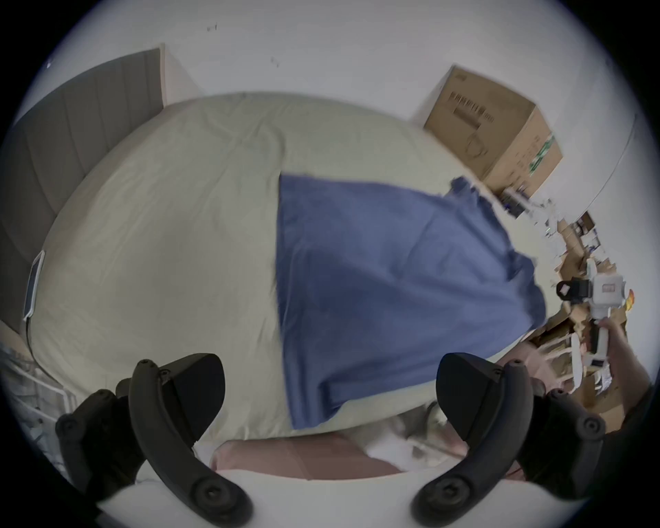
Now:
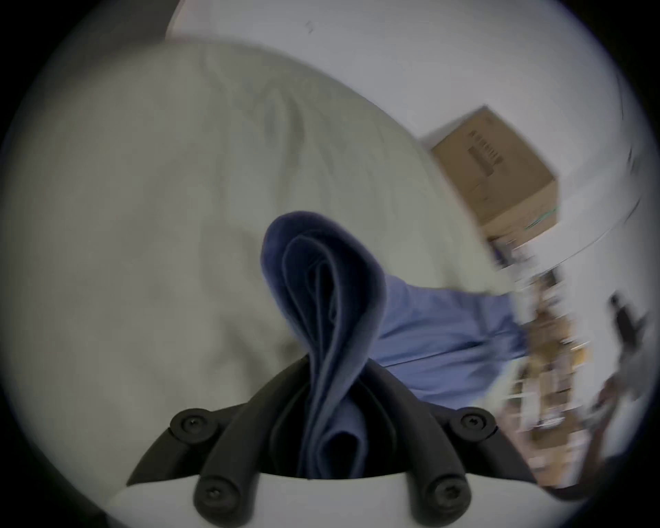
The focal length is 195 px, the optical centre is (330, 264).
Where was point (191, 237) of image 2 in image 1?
[230, 208]
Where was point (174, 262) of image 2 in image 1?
[223, 219]
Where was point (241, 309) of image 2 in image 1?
[256, 232]
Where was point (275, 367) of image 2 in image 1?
[273, 256]
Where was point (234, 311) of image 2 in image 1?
[252, 233]
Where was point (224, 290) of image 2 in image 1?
[248, 226]
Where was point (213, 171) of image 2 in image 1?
[236, 180]
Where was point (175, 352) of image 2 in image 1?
[223, 254]
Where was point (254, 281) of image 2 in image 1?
[262, 220]
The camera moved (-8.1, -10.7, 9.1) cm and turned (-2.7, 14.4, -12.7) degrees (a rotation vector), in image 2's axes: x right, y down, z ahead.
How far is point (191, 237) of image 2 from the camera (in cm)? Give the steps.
Match in image 1: (230, 208)
Lens distortion: too large to triangulate
Depth ≈ 11.1 cm
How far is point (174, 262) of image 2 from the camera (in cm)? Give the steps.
Match in image 1: (223, 219)
Lens distortion: too large to triangulate
Depth ≈ 10.0 cm
